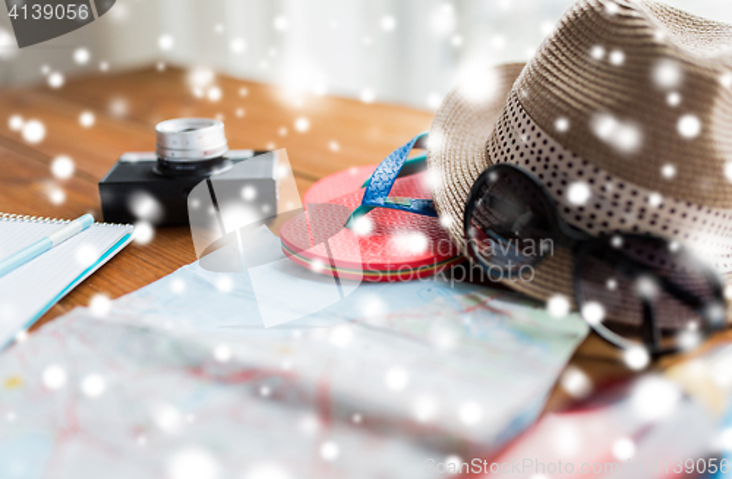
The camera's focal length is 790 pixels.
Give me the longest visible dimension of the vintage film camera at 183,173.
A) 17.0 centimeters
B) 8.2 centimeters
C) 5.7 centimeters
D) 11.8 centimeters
D
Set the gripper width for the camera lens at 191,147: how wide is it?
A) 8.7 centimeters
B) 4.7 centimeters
B
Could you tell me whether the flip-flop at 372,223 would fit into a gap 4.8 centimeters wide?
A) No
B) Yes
A
